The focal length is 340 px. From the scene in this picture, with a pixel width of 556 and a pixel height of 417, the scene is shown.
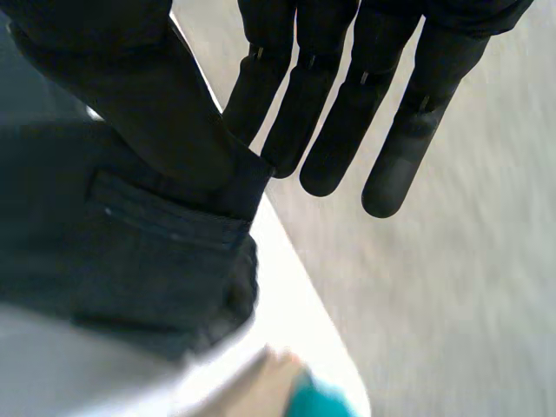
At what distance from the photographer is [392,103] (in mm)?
566

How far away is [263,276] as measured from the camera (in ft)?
1.696

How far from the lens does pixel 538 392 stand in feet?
1.623

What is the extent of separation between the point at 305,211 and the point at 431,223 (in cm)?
21.3

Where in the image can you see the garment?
(131, 252)

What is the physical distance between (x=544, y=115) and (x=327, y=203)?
342 millimetres

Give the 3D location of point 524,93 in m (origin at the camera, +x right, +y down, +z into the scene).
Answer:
(0.364, -0.164, 0.495)

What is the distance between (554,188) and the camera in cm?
48.2

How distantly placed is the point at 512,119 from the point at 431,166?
0.128 meters

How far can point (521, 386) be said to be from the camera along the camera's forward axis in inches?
19.77

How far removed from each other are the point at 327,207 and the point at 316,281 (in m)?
0.136

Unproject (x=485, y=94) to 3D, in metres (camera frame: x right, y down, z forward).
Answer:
(0.319, -0.169, 0.514)

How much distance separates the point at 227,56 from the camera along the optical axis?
689 mm

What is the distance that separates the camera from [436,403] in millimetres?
548

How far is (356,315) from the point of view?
59.7 centimetres
